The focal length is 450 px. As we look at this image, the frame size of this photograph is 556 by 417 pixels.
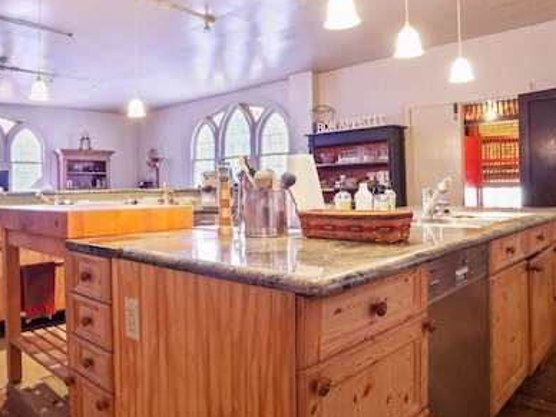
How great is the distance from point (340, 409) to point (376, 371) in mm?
169

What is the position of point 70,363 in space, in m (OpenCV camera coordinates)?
(-0.82, 0.61, 1.71)

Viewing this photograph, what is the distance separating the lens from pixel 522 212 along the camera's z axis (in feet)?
10.3

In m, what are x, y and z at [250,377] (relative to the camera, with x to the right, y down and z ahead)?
(-0.07, 0.40, 1.10)

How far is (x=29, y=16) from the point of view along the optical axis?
4.31 metres

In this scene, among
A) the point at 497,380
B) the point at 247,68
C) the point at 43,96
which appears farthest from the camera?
the point at 247,68

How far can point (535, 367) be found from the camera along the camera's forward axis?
2.60 meters

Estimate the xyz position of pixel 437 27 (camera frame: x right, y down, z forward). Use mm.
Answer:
(1829, -2119, 5414)

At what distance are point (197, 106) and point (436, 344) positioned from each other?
8617 millimetres

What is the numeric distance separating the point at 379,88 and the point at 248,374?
630 cm

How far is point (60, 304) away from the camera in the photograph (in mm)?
3454

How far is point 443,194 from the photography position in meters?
2.78

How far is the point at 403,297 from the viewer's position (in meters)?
1.35

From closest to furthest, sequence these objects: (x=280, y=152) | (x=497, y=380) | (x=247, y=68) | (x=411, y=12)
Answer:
(x=497, y=380)
(x=411, y=12)
(x=247, y=68)
(x=280, y=152)

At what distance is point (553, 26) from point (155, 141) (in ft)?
25.7

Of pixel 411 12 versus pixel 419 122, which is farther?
pixel 419 122

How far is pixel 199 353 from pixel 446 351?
2.84 ft

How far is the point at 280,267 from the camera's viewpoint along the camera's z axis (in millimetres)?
1099

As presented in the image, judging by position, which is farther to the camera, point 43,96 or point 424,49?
point 424,49

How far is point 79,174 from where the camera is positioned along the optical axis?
9535 mm

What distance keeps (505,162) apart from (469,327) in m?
6.59

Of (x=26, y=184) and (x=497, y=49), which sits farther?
(x=26, y=184)

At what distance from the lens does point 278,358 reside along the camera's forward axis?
40.8 inches
